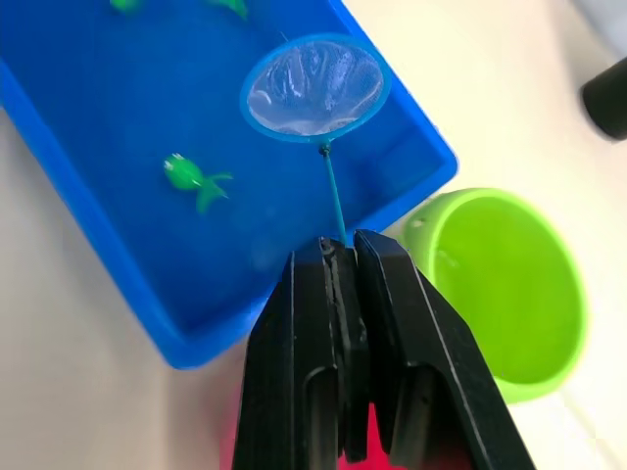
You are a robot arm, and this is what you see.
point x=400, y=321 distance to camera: 2.4 inches
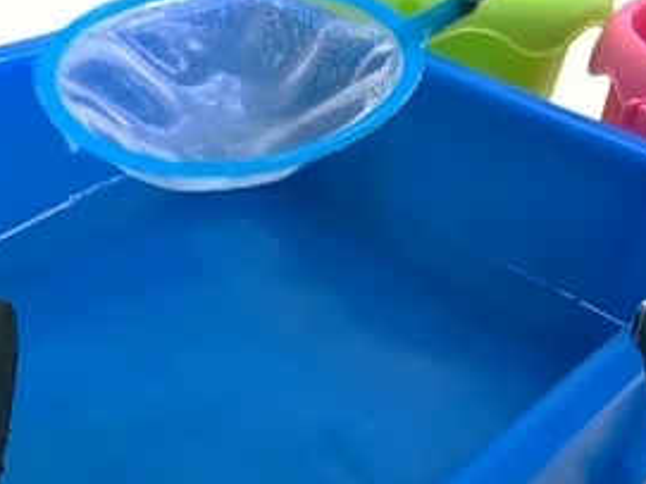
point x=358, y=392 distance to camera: 10.4 inches
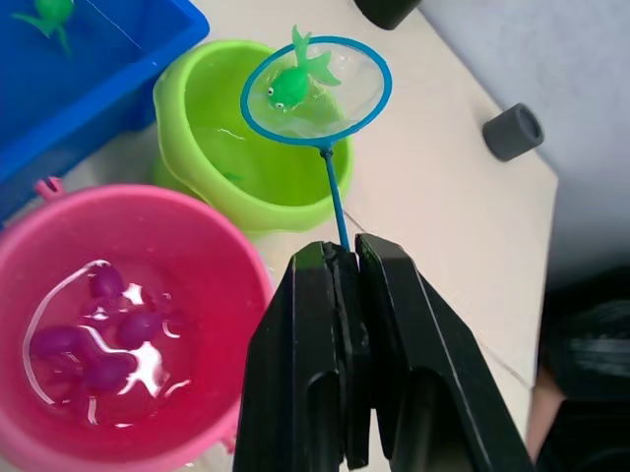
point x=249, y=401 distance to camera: 2.2 inches
